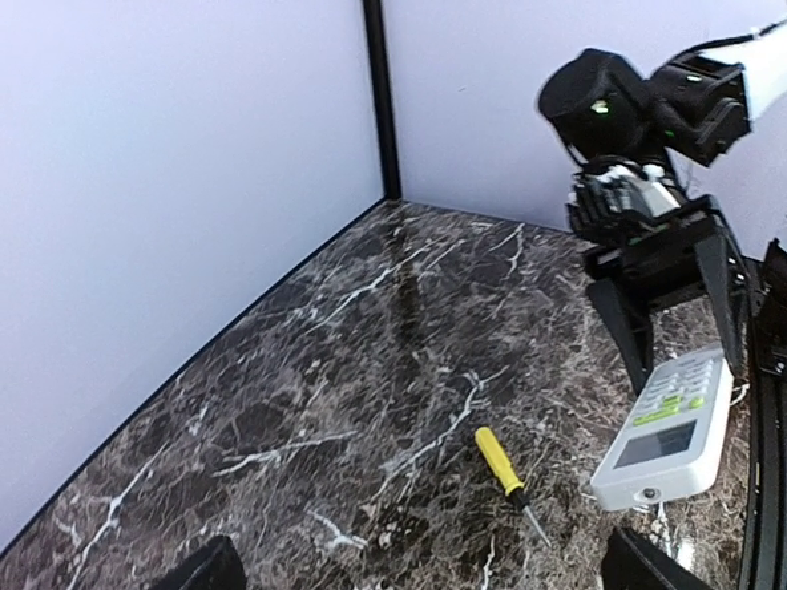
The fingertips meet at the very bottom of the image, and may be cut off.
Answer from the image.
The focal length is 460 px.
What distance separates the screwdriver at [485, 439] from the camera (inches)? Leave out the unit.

17.6

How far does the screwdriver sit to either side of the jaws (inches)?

right: 2.7

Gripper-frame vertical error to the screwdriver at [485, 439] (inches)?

down: 8.0

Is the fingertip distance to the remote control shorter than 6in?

yep

